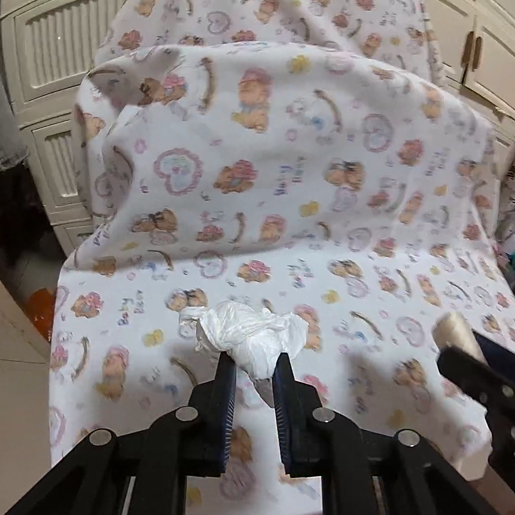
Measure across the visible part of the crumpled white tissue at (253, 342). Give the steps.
Physical size ≈ 5.5 cm
Edges: (194, 329), (299, 353)
Size in pixels = sqrt((299 - 194)^2 + (353 - 329)^2) = 108 px
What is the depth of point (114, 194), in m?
0.232
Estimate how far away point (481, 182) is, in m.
0.260
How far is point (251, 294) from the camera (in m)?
0.263
